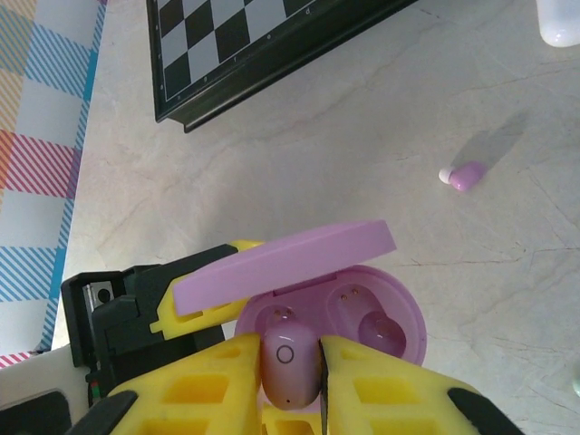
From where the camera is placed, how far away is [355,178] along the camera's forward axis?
11.46 inches

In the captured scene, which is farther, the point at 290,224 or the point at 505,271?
the point at 290,224

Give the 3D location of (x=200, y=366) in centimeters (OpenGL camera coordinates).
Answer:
(-1.7, -3.0, -7.2)

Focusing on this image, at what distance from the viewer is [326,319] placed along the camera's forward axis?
105 mm

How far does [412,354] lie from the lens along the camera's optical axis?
0.316 ft

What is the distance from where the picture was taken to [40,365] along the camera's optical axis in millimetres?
126

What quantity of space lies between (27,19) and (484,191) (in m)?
0.670

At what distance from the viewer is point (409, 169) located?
0.876 feet

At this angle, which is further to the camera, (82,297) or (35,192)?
(35,192)

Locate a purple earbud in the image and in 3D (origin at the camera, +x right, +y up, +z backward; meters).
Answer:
(290, 361), at (0.001, -0.033, -0.082)

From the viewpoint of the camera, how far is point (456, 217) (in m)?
0.245

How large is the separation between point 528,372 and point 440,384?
200 millimetres

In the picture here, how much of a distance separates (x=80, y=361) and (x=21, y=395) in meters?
0.021

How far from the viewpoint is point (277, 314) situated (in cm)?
10.9

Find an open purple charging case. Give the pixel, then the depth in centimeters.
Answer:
(368,317), 10.5 centimeters

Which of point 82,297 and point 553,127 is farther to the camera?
point 553,127

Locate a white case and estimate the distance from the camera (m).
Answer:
(560, 19), 0.208 m

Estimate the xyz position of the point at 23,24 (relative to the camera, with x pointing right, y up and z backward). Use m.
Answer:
(-0.397, 0.295, -0.535)

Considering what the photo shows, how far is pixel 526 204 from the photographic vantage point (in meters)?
0.222

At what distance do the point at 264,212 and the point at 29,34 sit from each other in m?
0.506
